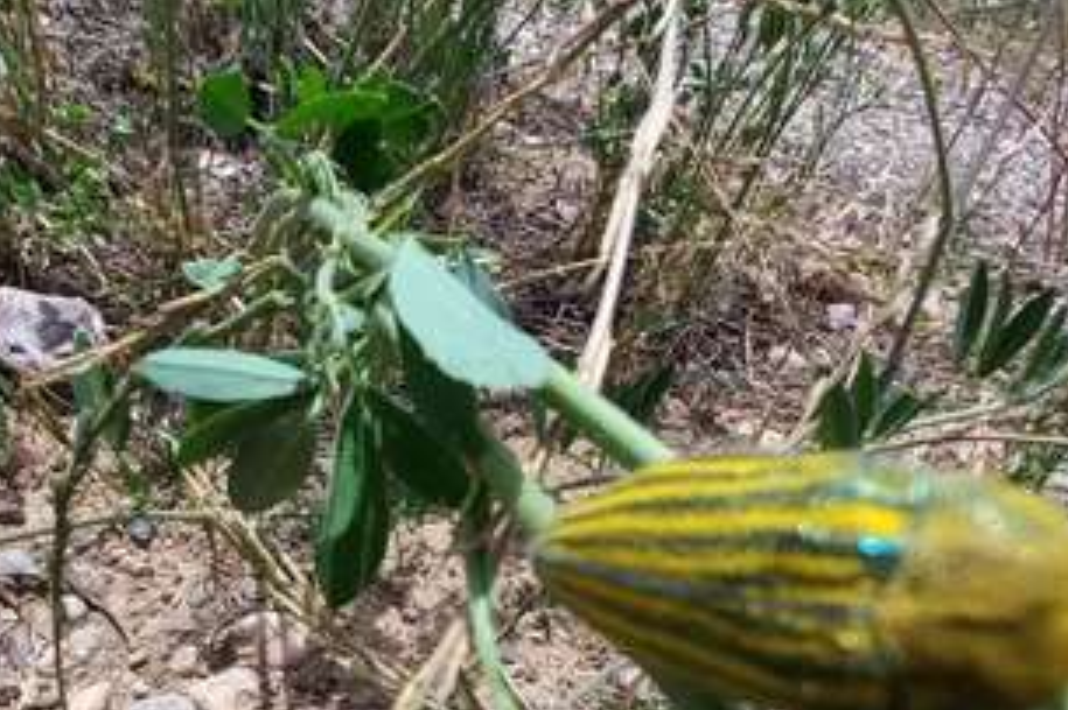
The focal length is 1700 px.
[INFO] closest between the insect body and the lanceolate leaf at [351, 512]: The insect body.
